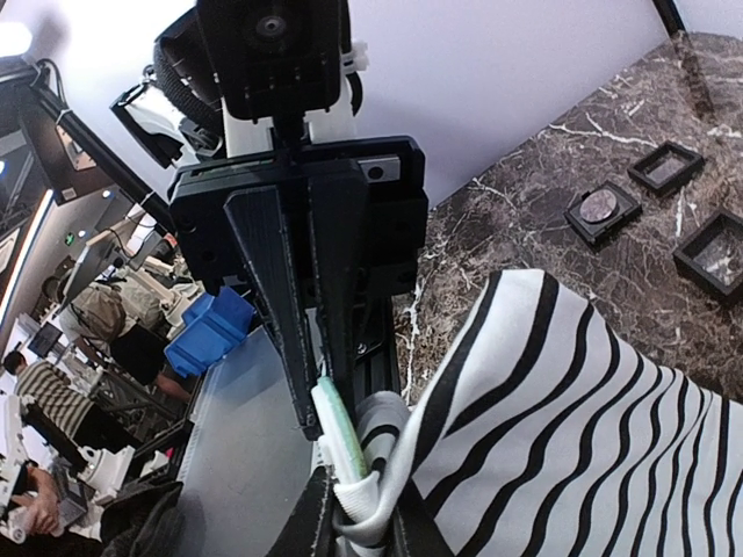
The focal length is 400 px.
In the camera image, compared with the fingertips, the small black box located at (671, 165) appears higher.
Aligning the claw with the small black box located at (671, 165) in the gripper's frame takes 0.335 metres right and 0.058 metres up.
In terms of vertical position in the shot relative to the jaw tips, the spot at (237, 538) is further down.
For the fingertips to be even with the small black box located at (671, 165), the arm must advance 0.288 metres.
